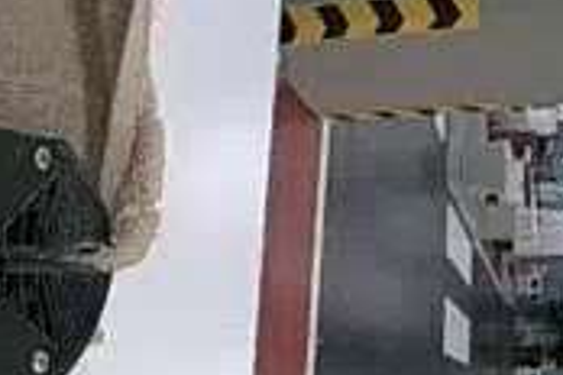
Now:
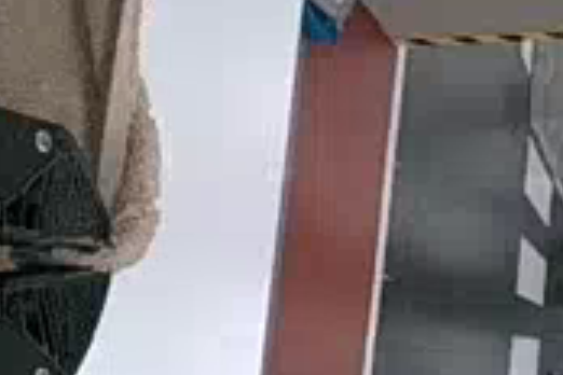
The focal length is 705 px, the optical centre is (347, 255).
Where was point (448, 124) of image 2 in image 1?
[371, 192]
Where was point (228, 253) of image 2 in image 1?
[228, 306]
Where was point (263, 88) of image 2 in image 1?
[250, 174]
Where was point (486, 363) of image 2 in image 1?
out of view
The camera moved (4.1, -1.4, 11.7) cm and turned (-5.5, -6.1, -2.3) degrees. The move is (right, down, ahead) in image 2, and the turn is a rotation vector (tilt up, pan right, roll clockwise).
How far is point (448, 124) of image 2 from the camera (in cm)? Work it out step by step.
Match in image 1: (371, 192)
Lens distortion: small
Corrected for the turn = (371, 192) rotated by (5.5, 6.1, 2.3) degrees = (452, 125)
Parallax in x = 452 - 448 = 4 px, too small to triangulate
Depth by eye ≈ 400.5 cm
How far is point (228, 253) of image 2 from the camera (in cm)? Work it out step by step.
Match in image 1: (228, 306)
Lens distortion: small
Corrected for the turn = (228, 306) rotated by (5.5, 6.1, 2.3) degrees = (304, 235)
Parallax in x = 304 - 228 = 76 px
Pixels from centre = 304 - 347 = -43 px
Depth = (focal length · move right - pixels from centre · move ahead) / parallax = (705 · 4.1 - (-43) · 11.7) / 76 = (2890.5 - (-503.1)) / 76 = 3393.6 / 76 = 44.7 cm
